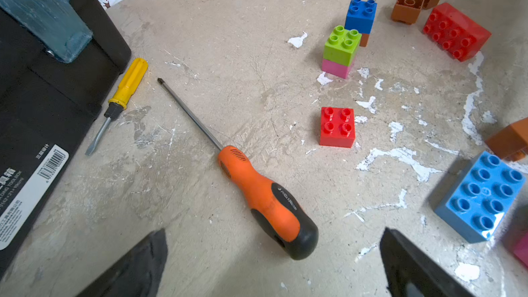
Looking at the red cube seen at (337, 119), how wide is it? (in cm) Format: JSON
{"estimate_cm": 3}

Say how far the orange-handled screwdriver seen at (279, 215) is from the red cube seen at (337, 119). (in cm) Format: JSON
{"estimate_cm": 10}

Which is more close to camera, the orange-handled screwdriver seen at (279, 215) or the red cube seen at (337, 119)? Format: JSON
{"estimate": "orange-handled screwdriver"}

